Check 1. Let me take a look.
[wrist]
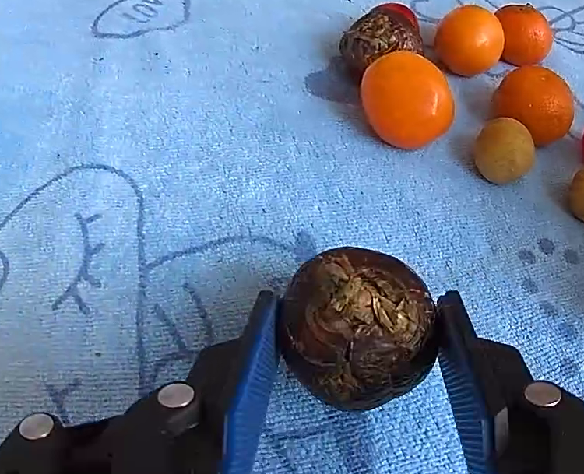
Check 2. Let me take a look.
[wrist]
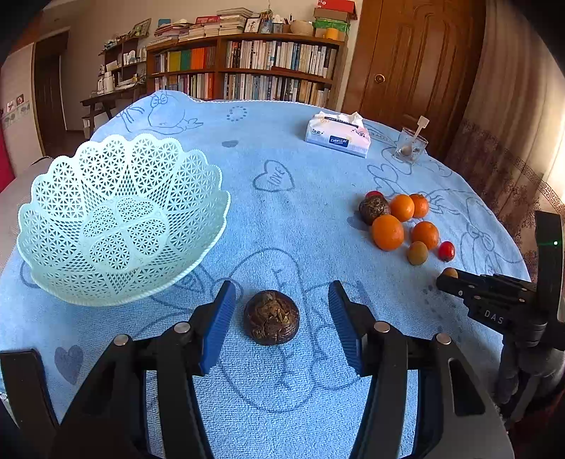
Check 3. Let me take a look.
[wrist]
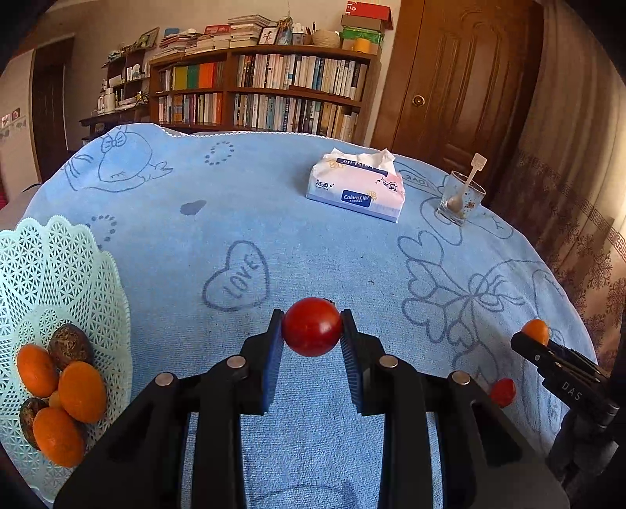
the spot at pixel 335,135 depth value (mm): 1141
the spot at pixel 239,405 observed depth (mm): 61
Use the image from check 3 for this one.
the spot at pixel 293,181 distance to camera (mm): 341
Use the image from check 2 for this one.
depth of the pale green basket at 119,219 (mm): 183
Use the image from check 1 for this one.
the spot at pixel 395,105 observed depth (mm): 179
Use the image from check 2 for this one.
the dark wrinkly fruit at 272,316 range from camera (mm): 134
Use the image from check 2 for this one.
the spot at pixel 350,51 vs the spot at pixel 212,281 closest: spot at pixel 212,281
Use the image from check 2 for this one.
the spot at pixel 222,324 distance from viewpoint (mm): 94
